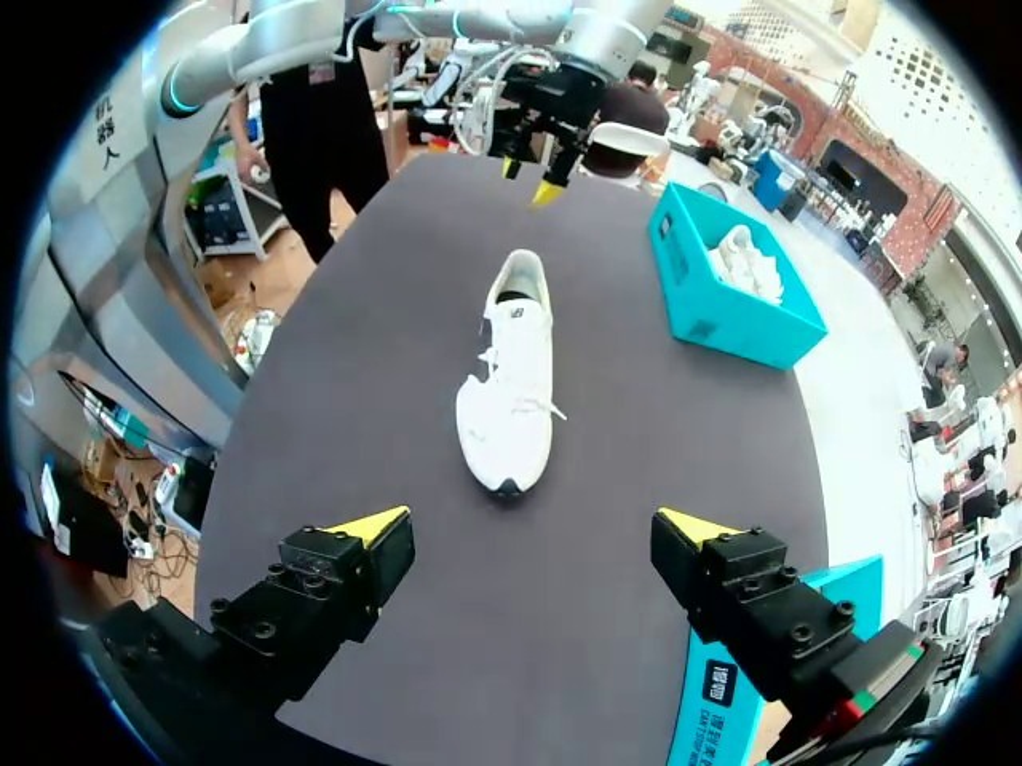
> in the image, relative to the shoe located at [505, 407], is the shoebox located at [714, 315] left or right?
right
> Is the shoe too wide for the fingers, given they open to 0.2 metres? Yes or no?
no
